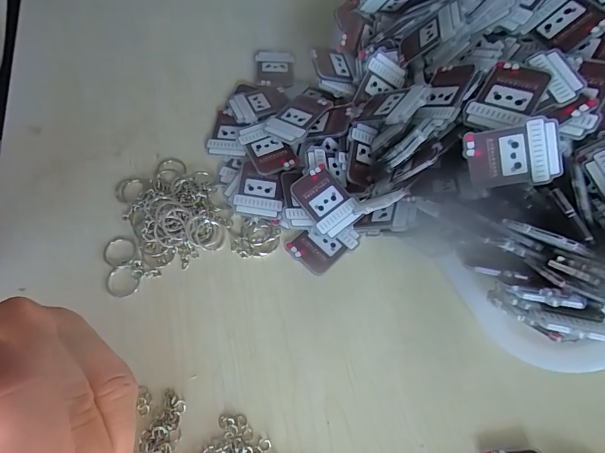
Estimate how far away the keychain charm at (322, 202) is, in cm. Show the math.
Edges: (304, 174), (345, 228)
Real size ≈ 5.3 cm
Size in the image = √((345 - 304)² + (228 - 174)²) = 68 px
Focal length ≈ 400 px
Depth = focal length · real size / size in the image = 400 · 5.3 / 68 = 31.2 cm
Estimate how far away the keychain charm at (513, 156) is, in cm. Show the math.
Edges: (462, 152), (561, 152)
Real size ≈ 6.3 cm
Size in the image = 561 - 462 = 99 px
Depth = focal length · real size / size in the image = 400 · 6.3 / 99 = 25.5 cm
